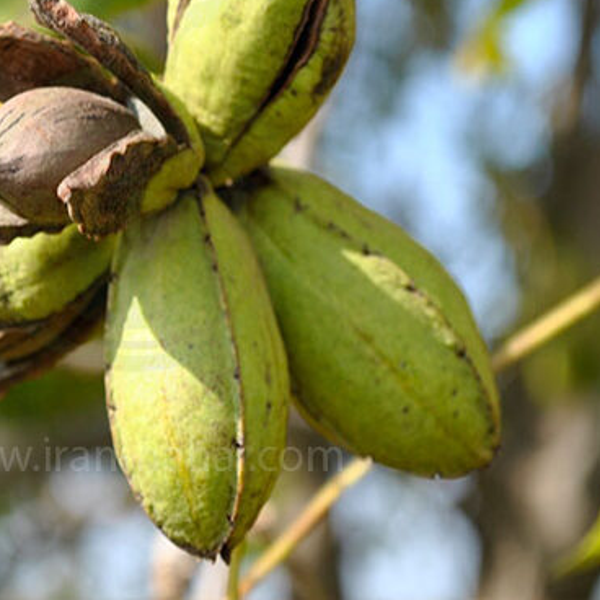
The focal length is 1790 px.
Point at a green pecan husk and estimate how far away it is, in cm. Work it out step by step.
Location: (196, 374)
Edge pixels: (183, 194), (209, 556)
Apparent size = √((209 − 183)² + (556 − 194)²) = 363 px
Actual size ≈ 5.0 cm
Distance = focal length × actual size / apparent size = 1790 × 5.0 / 363 = 24.7 cm
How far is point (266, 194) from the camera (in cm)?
26.8
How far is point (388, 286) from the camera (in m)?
0.26
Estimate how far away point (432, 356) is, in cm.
25.5
